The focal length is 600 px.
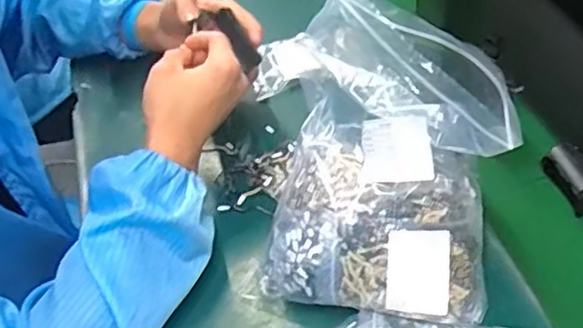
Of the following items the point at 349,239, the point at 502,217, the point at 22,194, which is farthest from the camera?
the point at 22,194

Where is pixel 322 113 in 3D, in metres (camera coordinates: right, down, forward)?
(0.028, -0.044, 0.522)

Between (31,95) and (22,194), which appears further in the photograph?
(31,95)

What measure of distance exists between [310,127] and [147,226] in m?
0.151

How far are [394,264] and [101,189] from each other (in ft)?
0.776

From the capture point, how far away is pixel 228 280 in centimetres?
53.9

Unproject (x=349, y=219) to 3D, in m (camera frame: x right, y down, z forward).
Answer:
(0.045, 0.043, 0.463)

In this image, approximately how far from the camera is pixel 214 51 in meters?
0.548

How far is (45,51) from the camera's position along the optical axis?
31.26 inches

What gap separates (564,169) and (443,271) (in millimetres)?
183

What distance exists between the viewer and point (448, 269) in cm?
46.6

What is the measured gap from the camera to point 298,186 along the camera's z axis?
50.4 centimetres

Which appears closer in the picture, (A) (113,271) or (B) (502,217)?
(A) (113,271)

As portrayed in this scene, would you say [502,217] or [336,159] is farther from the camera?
[502,217]

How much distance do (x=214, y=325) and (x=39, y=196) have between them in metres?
0.308

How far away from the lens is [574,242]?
546mm

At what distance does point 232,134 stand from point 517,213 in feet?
1.013

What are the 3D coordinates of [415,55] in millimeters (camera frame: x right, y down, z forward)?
(87, -76, 415)

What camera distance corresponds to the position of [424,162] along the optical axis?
1.503 ft

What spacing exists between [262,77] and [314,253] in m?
0.301

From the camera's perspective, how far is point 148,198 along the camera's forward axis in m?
0.490

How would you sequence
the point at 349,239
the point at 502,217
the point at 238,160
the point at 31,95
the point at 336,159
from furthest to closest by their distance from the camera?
the point at 31,95, the point at 238,160, the point at 502,217, the point at 336,159, the point at 349,239

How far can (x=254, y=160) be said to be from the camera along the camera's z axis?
63.2 centimetres
